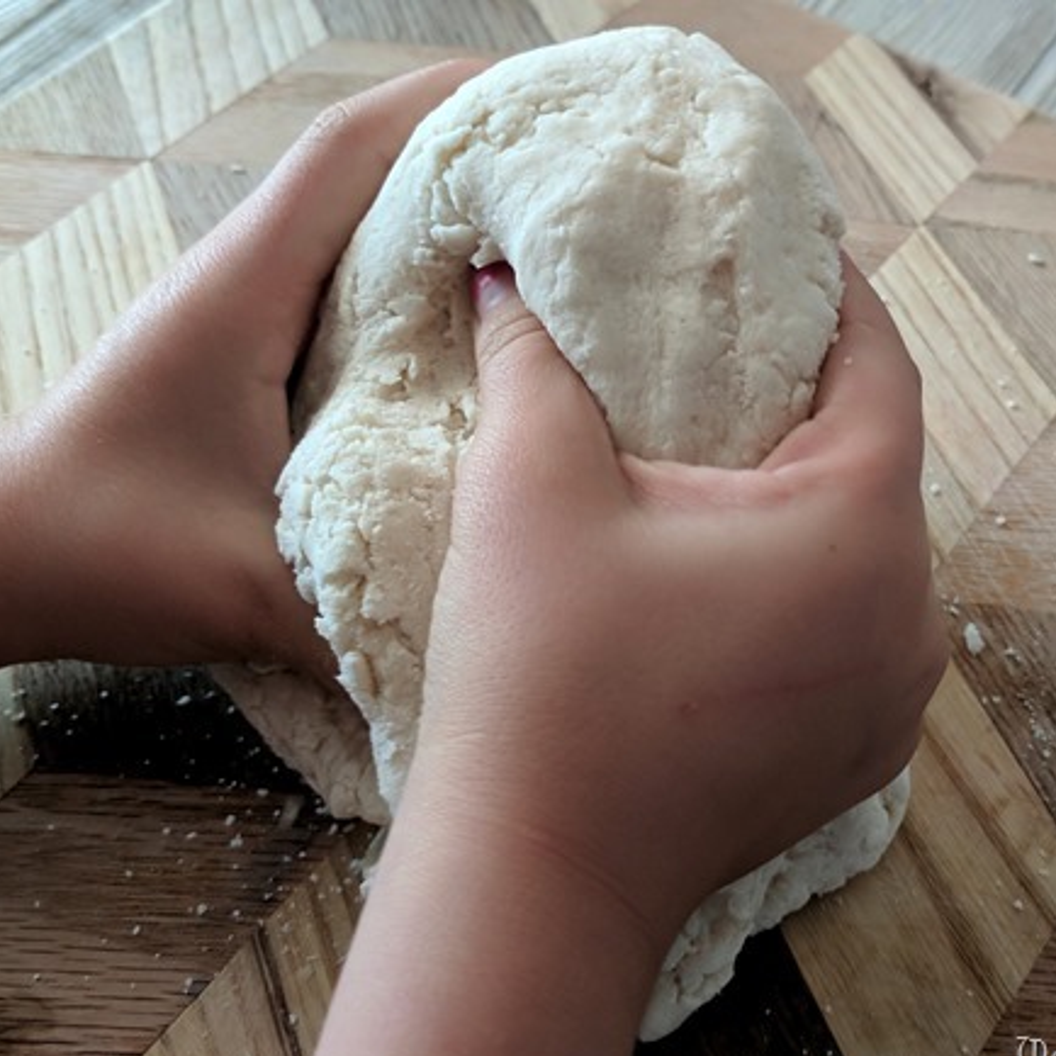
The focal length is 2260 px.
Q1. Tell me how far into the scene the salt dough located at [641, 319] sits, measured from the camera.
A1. 0.387 m

